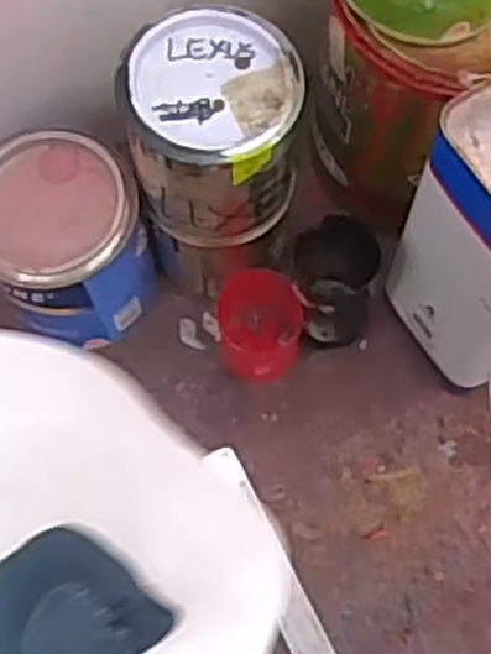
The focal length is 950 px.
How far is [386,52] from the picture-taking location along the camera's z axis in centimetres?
53.8

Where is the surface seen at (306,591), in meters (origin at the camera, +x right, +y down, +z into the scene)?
(0.041, 0.177, 0.637)

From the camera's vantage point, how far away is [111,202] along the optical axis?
587 mm

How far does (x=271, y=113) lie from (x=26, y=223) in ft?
0.582

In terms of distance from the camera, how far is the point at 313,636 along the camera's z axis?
24.70 inches

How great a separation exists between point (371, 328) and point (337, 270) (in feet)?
0.228

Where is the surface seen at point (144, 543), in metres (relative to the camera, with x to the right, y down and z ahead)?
(-0.025, 0.055, 0.242)

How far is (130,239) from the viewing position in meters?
0.595

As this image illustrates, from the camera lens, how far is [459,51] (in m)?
0.540

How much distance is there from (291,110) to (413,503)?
296mm

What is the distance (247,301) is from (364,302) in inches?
3.43

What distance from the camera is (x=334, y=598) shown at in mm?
637

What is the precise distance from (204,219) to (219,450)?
176mm

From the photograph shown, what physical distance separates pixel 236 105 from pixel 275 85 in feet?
0.079

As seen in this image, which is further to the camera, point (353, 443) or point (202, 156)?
point (353, 443)

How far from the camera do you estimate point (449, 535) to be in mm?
651

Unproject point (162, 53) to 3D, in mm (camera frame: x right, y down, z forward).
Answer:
(-46, -153, 527)

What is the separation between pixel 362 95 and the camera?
58.7 centimetres

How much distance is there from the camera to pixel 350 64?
1.883 ft
